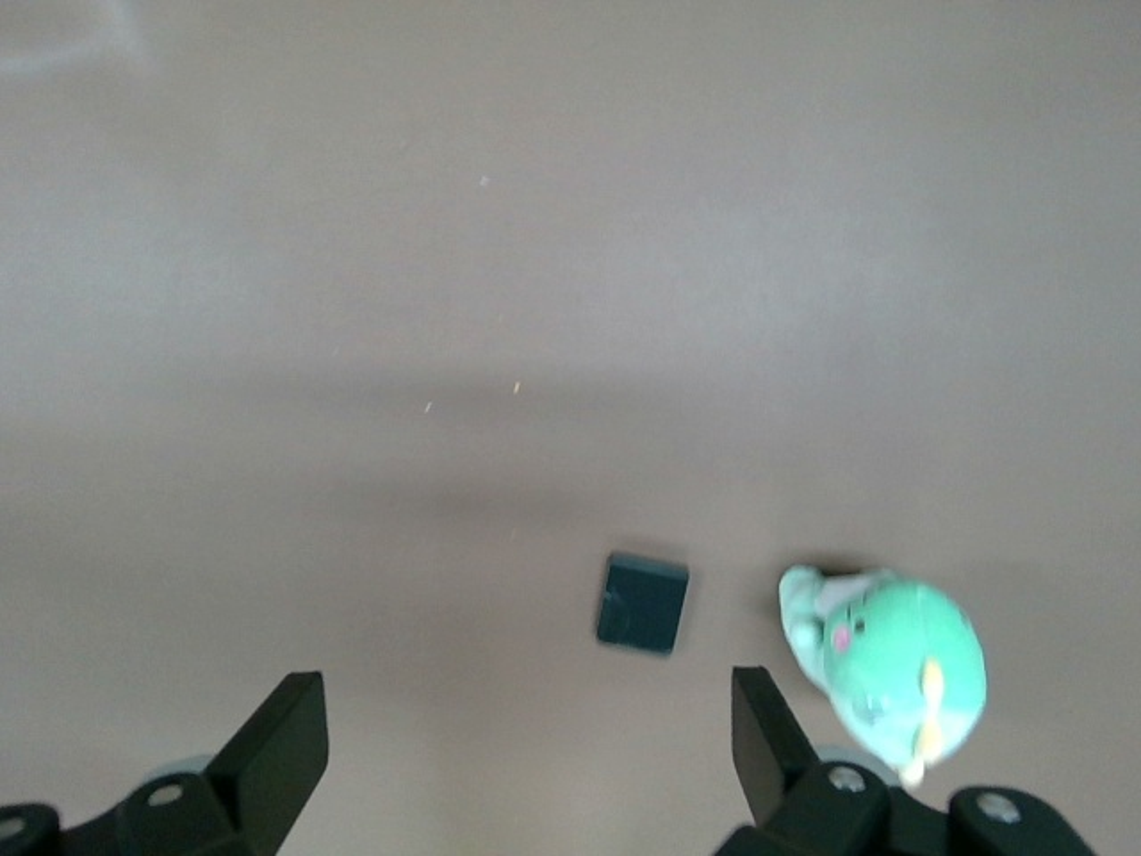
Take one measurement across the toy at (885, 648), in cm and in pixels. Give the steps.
Real size ≈ 10.6 cm
Edges: (829, 699), (944, 595)
Size in pixels = √((944 - 829)² + (699 - 595)²) = 155 px
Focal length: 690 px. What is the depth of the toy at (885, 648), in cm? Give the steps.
Distance from the camera = focal length · real size / size in pixels = 690 · 10.6 / 155 = 47.2 cm
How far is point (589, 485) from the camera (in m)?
0.617
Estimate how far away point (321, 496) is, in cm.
64.4
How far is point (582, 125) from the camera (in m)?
0.575
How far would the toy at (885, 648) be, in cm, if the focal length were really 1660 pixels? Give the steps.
Distance from the camera = focal length · real size / size in pixels = 1660 · 10.6 / 155 = 113.5 cm
